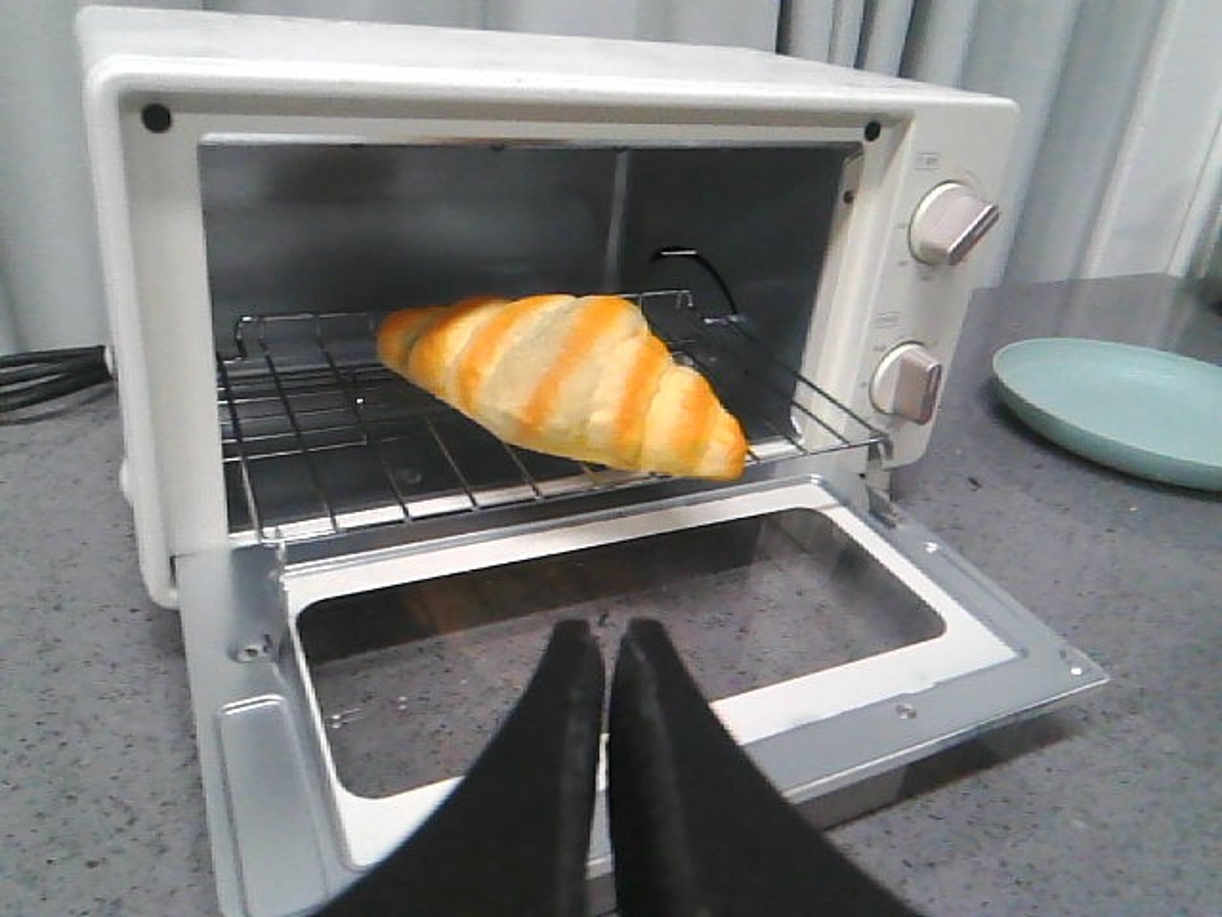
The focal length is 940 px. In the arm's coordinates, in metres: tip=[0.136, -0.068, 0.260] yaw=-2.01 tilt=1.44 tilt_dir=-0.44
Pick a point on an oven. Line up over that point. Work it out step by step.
Oven: at (535, 115)
Going straight down, the gripper lands: below the picture
Offset right in the picture: about -0.022 m
Offset up in the picture: about 0.236 m
Picture right, in the arm's axes = (cos(yaw), sin(yaw)) = (cos(-2.01), sin(-2.01)) = (-0.425, -0.905)
Picture up, in the arm's axes = (-sin(yaw), cos(yaw)) = (0.905, -0.425)
Move = offset right * picture right + offset up * picture up = -0.022 * (-0.425, -0.905) + 0.236 * (0.905, -0.425) = (0.223, -0.080) m
Target = tip + move = (0.136, -0.068) + (0.223, -0.080) = (0.359, -0.148) m
Distance to move = sqrt(0.223^2 + (-0.080)^2) = 0.237 m
Lined up already (within 0.02 m)? 0.237 >= 0.02, so no
